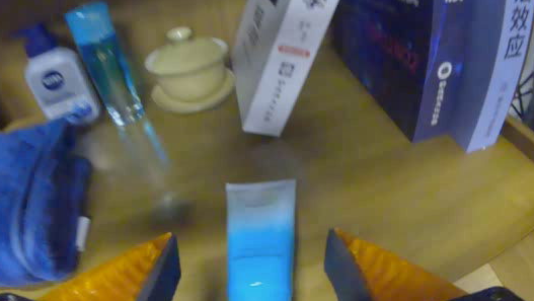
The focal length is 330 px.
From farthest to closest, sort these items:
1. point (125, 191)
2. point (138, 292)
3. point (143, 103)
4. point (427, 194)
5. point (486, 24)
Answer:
point (143, 103) > point (125, 191) > point (427, 194) > point (486, 24) > point (138, 292)

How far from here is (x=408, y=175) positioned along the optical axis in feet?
0.738

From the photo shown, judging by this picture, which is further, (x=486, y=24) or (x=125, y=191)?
(x=125, y=191)

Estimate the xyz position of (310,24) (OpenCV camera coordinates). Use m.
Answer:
(0.031, -0.099, 0.212)

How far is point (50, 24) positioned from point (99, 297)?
0.346m

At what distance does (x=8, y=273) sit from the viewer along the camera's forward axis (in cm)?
14.5

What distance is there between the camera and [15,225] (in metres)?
0.155

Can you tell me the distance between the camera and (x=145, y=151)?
282 millimetres

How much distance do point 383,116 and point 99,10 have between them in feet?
0.898

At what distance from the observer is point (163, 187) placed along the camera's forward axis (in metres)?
0.246

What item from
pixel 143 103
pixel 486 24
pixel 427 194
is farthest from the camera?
pixel 143 103

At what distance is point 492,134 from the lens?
22.1 cm

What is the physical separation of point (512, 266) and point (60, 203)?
369 millimetres

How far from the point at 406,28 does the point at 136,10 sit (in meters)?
0.276

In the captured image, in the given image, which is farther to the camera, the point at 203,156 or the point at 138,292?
the point at 203,156

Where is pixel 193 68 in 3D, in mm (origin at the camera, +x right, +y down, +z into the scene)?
(-63, -80, 272)

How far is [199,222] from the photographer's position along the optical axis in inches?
8.54

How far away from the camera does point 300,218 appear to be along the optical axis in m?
0.211

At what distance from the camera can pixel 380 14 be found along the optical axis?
0.238 meters

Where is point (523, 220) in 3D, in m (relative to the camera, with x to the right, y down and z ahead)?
(0.176, 0.061, 0.174)

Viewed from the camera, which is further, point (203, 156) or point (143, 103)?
point (143, 103)

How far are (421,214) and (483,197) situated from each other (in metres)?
0.051

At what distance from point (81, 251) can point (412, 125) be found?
0.269m
